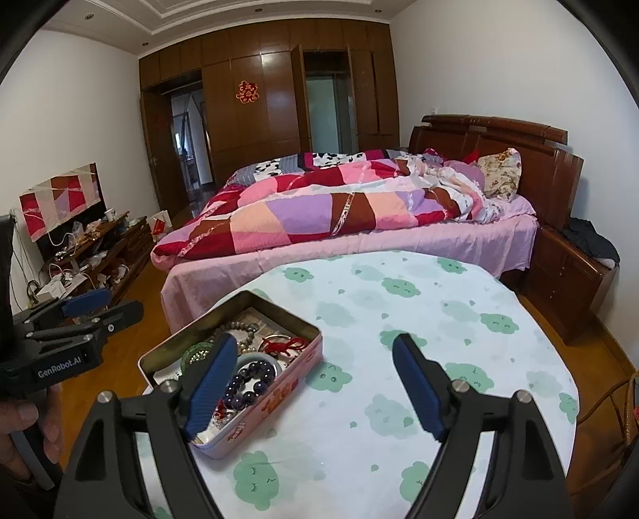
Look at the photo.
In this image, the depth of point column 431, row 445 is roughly 7.1 inches.
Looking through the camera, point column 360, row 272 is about 17.6 inches away.
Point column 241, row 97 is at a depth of 96.4 inches.
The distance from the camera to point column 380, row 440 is 7.8 inches.
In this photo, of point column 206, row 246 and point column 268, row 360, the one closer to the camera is point column 268, row 360.
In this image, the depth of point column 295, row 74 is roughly 91.6 inches.
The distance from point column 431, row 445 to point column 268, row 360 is 8.2 inches.
